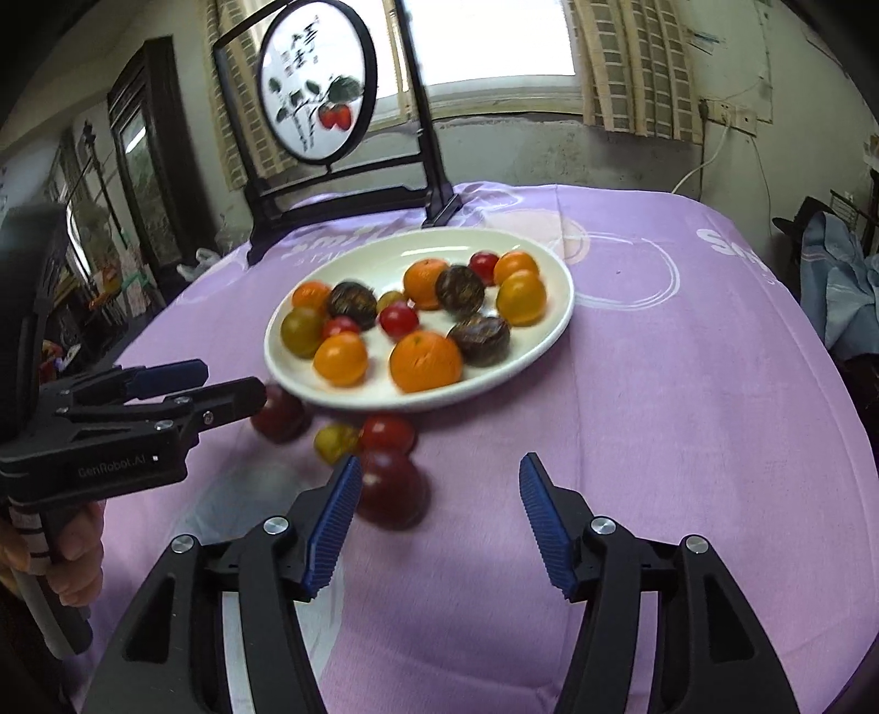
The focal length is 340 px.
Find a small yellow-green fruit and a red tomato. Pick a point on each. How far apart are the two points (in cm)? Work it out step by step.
Small yellow-green fruit: at (335, 441), depth ≈ 18.5 cm
Red tomato: at (385, 434), depth ≈ 18.6 cm
Gap in the image plane ≈ 3.0 cm
Depth gap = 18.6 − 18.5 = 0.1 cm
Distance = √(gap in the image plane² + depth gap²) = √(3.0² + 0.1²) = 3.0 cm
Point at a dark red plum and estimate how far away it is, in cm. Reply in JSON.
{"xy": [278, 413], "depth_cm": 19.8}
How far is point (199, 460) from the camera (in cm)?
21.5
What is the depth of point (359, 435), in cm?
19.6
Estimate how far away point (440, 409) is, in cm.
21.6
